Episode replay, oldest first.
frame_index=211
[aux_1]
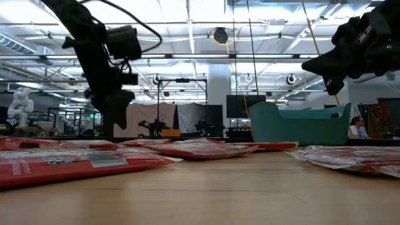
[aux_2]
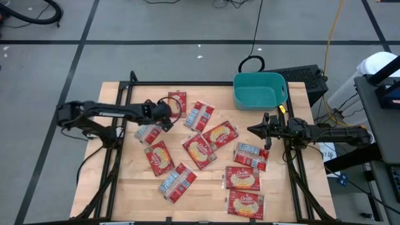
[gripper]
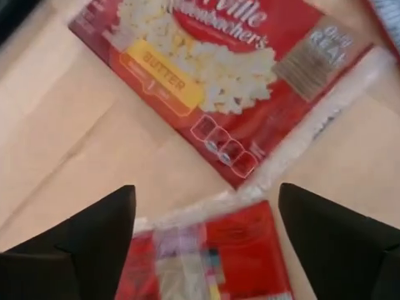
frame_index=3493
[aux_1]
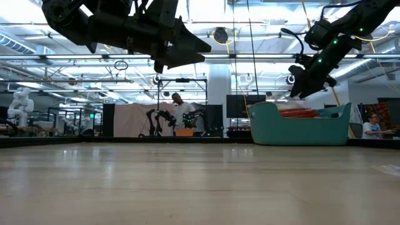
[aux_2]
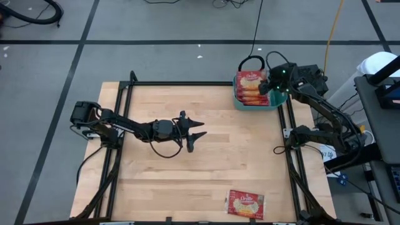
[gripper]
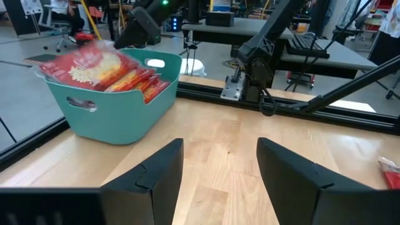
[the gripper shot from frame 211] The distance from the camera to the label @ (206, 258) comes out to 14.8cm.
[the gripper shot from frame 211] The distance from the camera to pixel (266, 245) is 14.6cm.
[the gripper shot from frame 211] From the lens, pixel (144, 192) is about 16.9cm away.
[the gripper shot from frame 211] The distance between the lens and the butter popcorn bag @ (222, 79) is 15.9cm.
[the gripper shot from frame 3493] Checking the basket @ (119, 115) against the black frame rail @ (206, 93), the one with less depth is the basket.
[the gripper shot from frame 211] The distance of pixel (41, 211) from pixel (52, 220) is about 1.1cm.
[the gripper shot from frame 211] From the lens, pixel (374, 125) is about 15.1cm away.
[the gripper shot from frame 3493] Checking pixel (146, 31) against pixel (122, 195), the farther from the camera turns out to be pixel (146, 31).
